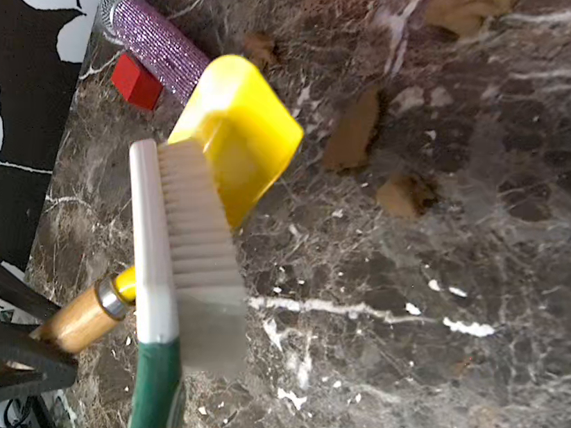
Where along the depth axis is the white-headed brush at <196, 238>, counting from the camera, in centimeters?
12.9 cm
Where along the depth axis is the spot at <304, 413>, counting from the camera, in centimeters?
25.3 cm
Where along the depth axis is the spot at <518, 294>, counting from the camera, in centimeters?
20.9 cm
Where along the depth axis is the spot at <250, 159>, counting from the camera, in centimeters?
17.5 cm
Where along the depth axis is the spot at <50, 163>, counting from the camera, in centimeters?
64.3 cm
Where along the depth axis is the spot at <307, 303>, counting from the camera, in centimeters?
26.8 cm
